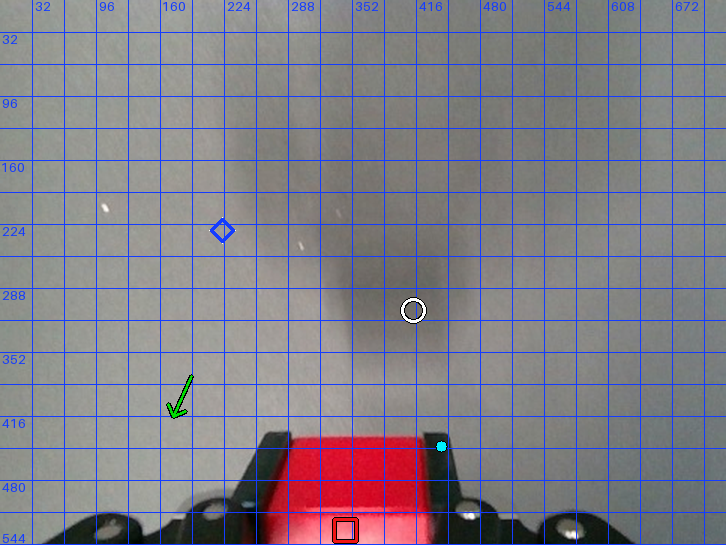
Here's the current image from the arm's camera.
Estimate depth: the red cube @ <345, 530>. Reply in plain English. The z-distance from the camera to the red cube @ <345, 530> is 11.1 centimeters.
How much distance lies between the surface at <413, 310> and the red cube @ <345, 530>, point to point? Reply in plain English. distance from the surface at <413, 310> to the red cube @ <345, 530> is roughly 11.2 centimeters
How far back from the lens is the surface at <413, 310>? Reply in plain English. The surface at <413, 310> is at a depth of 21.5 centimeters.
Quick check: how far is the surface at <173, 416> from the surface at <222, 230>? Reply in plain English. The straight-line distance between the surface at <173, 416> and the surface at <222, 230> is 7.4 centimeters.
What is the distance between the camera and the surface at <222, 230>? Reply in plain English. The distance from the camera to the surface at <222, 230> comes out to 20.9 centimeters.
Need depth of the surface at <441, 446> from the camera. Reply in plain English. Seen from the camera, the surface at <441, 446> lies at a depth of 14.2 centimeters.
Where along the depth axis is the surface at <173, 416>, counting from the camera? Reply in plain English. The camera is separated from the surface at <173, 416> by 22.2 centimeters.
